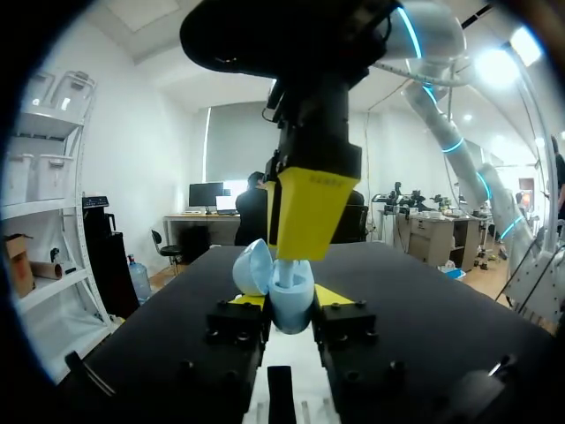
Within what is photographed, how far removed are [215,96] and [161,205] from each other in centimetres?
175.0

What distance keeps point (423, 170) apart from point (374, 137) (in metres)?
1.020

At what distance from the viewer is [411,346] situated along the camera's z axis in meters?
0.154

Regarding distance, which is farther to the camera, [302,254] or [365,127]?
[365,127]

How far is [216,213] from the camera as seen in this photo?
214.2cm

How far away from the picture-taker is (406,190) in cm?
260.0

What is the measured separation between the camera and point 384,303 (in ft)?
0.897

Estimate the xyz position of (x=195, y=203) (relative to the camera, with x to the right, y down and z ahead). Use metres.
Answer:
(-1.340, -0.177, 2.372)

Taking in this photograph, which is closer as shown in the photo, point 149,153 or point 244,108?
point 149,153

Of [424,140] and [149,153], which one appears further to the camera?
[424,140]

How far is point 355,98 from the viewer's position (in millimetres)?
2312

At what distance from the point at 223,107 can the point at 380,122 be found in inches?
103.30

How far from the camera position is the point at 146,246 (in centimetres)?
167.0

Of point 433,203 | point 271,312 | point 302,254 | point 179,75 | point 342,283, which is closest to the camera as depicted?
point 302,254

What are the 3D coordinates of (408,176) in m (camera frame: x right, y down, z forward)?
(1.934, -0.658, 2.570)

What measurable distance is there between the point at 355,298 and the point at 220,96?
2983mm

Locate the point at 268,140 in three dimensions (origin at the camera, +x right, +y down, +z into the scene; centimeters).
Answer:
(-32.8, -112.4, 260.7)

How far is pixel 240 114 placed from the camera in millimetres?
2563

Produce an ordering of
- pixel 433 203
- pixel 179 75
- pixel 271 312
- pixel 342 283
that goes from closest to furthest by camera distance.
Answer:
pixel 271 312 → pixel 342 283 → pixel 179 75 → pixel 433 203

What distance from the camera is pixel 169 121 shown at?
6.251 feet

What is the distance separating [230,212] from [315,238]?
7.100 feet

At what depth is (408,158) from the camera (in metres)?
2.533
